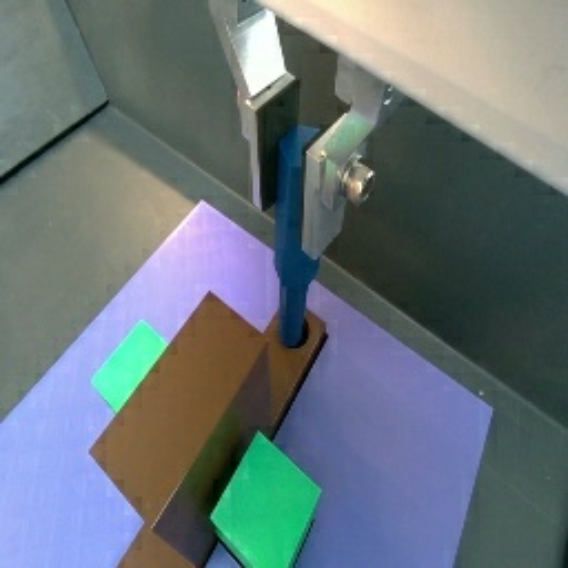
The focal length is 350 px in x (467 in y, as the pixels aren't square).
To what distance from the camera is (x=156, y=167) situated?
0.376m

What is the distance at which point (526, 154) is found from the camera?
0.059 metres

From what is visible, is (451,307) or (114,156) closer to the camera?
(451,307)

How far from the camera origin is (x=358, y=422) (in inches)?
7.75

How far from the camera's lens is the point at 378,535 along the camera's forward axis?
170 millimetres

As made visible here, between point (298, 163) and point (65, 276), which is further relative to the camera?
point (65, 276)

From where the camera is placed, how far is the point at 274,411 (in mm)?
191

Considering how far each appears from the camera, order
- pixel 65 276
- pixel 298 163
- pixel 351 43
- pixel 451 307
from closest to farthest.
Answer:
pixel 351 43 < pixel 298 163 < pixel 451 307 < pixel 65 276

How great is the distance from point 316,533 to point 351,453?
36 millimetres

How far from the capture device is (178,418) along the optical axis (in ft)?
0.381

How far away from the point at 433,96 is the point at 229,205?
0.974 ft

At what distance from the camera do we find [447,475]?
0.602 ft

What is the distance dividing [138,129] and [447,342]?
0.371 m

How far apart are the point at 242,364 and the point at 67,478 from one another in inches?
4.97

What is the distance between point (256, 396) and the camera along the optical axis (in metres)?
0.139

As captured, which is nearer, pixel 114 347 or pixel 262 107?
pixel 262 107

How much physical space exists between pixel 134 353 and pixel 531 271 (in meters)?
0.247

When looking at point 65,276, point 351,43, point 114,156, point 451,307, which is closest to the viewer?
point 351,43

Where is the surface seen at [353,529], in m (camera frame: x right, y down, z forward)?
(0.038, 0.092, 0.172)

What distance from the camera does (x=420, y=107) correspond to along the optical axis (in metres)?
0.234

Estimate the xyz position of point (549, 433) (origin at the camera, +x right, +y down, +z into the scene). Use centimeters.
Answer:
(19.7, 8.2, 24.9)

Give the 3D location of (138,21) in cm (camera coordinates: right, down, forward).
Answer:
(-14.2, -20.1, 34.9)
